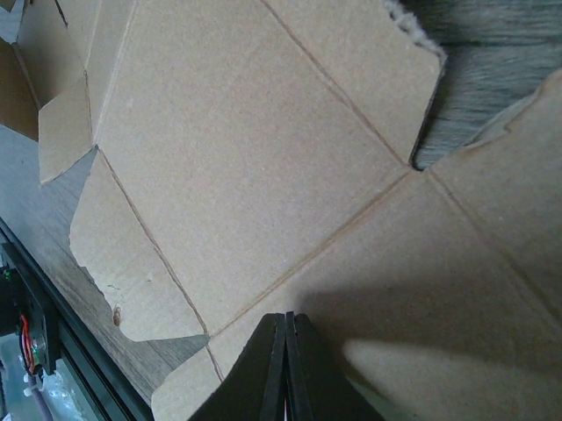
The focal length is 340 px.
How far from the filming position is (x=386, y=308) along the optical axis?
79mm

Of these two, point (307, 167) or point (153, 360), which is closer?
point (307, 167)

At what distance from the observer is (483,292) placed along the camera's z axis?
6.4cm

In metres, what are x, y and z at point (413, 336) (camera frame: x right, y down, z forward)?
(0.030, 0.028, 0.075)

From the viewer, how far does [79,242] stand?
226mm

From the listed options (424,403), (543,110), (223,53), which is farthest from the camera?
(223,53)

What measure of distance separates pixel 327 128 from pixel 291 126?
0.039 feet

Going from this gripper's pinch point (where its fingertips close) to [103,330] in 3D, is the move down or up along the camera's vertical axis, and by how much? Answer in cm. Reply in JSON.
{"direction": "down", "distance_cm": 4.4}

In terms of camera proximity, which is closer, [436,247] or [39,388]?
[436,247]

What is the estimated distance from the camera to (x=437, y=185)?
6.8cm

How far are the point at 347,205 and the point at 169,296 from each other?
10.3 centimetres

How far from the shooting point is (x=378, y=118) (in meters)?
0.075

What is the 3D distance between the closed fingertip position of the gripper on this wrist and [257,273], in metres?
0.022

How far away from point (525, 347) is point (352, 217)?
41 mm

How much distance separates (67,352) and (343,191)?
31.7 cm

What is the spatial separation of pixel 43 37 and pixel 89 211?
12.9 centimetres

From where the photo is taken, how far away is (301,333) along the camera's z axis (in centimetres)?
8.0

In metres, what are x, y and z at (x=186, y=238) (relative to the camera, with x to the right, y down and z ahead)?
(-0.037, 0.011, 0.136)

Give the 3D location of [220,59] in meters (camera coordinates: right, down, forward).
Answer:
(-0.018, -0.048, 0.108)

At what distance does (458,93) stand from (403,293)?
42 mm

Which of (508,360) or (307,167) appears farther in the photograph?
(307,167)

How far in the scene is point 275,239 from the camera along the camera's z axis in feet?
0.332

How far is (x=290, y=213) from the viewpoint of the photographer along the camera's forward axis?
0.315 ft

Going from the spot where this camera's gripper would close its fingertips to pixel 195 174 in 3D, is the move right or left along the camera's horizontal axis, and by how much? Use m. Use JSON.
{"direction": "left", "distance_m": 0.032}

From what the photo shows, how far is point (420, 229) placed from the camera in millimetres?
71

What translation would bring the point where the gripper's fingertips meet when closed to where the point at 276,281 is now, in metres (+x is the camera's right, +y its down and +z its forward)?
(-0.003, -0.013, 0.009)

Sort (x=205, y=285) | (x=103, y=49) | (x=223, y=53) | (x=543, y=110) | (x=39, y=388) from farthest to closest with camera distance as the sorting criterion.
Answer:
(x=39, y=388)
(x=103, y=49)
(x=205, y=285)
(x=223, y=53)
(x=543, y=110)
